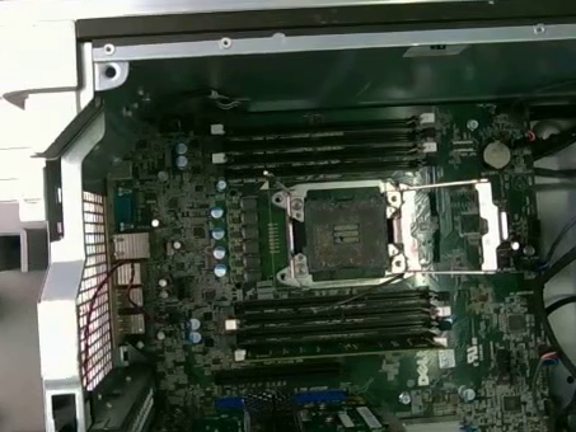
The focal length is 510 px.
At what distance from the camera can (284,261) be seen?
0.363 metres

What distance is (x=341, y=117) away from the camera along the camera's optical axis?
371 millimetres

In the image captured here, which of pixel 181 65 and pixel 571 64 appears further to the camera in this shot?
pixel 571 64

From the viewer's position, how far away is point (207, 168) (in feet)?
1.171

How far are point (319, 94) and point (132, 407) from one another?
224mm

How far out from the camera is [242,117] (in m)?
0.358

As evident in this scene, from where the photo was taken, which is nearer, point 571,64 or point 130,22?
point 130,22

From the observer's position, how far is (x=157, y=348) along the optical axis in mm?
351

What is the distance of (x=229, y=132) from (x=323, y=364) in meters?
0.178

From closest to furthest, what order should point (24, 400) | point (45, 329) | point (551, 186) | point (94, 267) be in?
1. point (45, 329)
2. point (94, 267)
3. point (24, 400)
4. point (551, 186)

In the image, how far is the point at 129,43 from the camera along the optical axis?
0.209 meters

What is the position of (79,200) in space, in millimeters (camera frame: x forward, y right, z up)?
(217, -93, 7)

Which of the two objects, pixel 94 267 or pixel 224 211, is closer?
pixel 94 267

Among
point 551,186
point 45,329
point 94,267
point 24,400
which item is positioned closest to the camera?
point 45,329

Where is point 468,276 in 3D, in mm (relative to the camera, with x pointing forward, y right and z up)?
(380, 130, -44)

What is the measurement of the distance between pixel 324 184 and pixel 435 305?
114 mm

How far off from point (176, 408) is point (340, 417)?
11.6cm

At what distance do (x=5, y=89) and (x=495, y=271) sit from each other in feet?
0.975

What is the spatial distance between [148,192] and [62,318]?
16.4cm

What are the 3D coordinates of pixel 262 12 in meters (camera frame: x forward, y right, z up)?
(0.215, -0.011, 0.087)

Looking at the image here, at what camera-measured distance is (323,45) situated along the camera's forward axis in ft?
0.716

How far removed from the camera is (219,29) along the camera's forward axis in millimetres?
212

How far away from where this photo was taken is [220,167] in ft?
1.169
